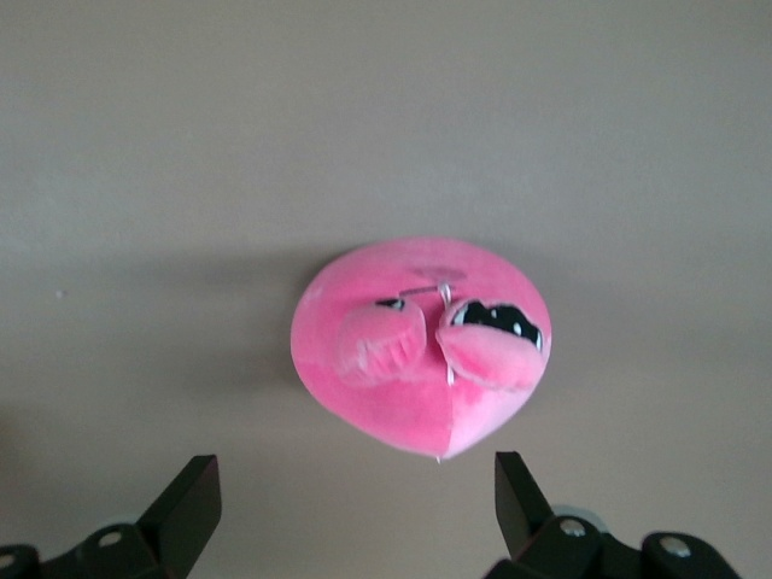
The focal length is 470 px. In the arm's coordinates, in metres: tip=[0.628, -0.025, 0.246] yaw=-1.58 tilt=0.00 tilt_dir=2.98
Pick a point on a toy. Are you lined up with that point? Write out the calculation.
Toy: at (422, 334)
Spot straight below the gripper: (373, 326)
Error right in the picture: about 0.029 m
Error up in the picture: about 0.028 m
Picture right, in the arm's axes = (cos(yaw), sin(yaw)) = (cos(-1.58), sin(-1.58)) = (-0.009, -1.000)
Picture up, in the arm's axes = (-sin(yaw), cos(yaw)) = (1.000, -0.009)
Move = error right * picture right + error up * picture up = 0.029 * (-0.009, -1.000) + 0.028 * (1.000, -0.009) = (0.028, -0.029) m
New position = tip + move = (0.628, -0.025) + (0.028, -0.029) = (0.656, -0.054) m
Length of the move = sqrt(0.028^2 + (-0.029)^2) = 0.040 m
Lined up (within 0.02 m)? 0.040 >= 0.02, so no
